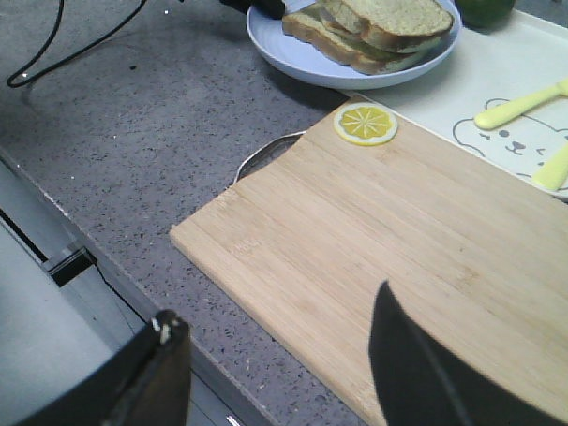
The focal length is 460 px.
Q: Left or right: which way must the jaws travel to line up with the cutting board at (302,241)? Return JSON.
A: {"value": "right"}
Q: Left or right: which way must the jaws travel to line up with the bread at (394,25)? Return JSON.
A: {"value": "right"}
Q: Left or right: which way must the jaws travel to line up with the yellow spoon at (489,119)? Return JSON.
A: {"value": "right"}
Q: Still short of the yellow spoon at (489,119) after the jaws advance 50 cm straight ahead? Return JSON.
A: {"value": false}
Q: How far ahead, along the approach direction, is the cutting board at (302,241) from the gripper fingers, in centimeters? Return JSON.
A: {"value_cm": 22.2}
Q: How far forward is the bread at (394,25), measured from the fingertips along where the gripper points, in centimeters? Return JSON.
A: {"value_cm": 37.7}
